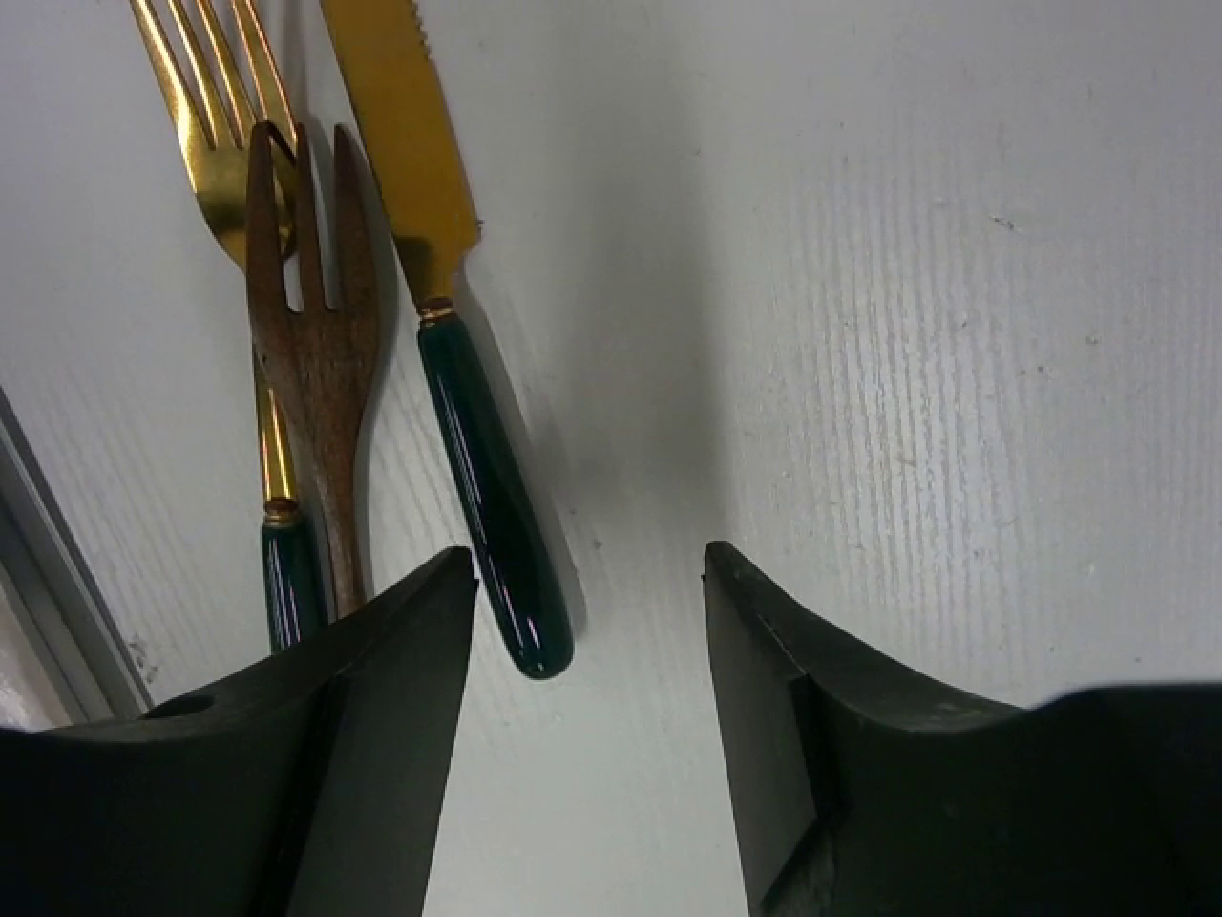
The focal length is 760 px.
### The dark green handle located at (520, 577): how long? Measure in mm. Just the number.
82

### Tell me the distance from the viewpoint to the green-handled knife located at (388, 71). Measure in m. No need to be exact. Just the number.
0.14

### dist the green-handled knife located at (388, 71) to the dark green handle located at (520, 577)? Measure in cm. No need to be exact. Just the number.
10

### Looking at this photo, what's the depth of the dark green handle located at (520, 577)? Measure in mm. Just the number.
163

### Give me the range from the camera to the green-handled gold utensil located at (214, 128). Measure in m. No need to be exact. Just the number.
0.14

